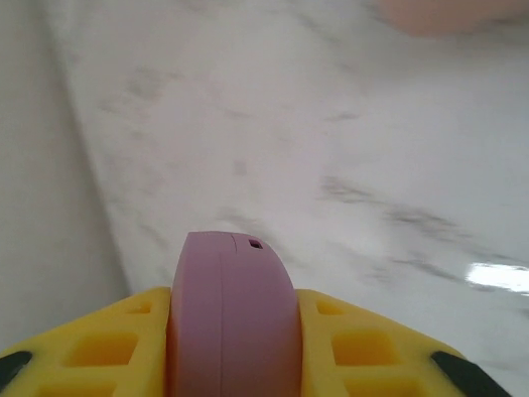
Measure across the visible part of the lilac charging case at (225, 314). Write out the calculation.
Actual size ≈ 2.4 cm
Edges: (172, 314), (297, 314)
Size in pixels = 297 - 172 = 125 px
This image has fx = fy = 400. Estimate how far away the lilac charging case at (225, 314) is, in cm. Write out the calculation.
Distance from the camera = focal length × actual size / size in pixels = 400 × 2.4 / 125 = 7.7 cm
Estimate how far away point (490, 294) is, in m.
0.15
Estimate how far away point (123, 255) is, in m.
0.66
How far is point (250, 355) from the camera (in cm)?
7.0
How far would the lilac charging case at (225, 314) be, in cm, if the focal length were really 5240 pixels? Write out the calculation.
Distance from the camera = focal length × actual size / size in pixels = 5240 × 2.4 / 125 = 100.6 cm
